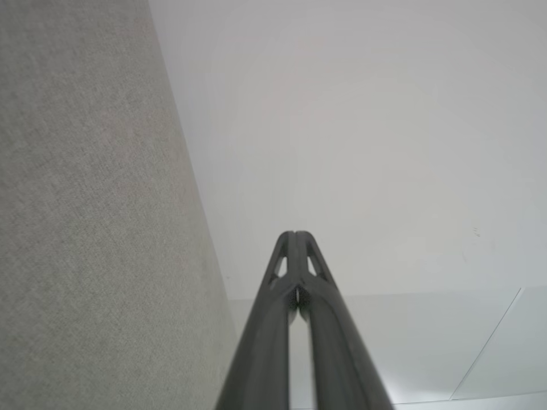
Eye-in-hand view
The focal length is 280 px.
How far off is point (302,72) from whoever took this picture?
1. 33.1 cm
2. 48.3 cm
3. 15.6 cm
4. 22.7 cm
2. 48.3 cm
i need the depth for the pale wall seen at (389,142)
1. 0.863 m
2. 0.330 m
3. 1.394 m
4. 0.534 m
4. 0.534 m
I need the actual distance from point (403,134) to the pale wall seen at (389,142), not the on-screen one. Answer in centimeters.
2.9 cm
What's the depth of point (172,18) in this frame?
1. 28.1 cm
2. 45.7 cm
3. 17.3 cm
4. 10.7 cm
2. 45.7 cm
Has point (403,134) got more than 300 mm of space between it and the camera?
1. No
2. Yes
2. Yes
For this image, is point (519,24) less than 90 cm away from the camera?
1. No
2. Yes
2. Yes
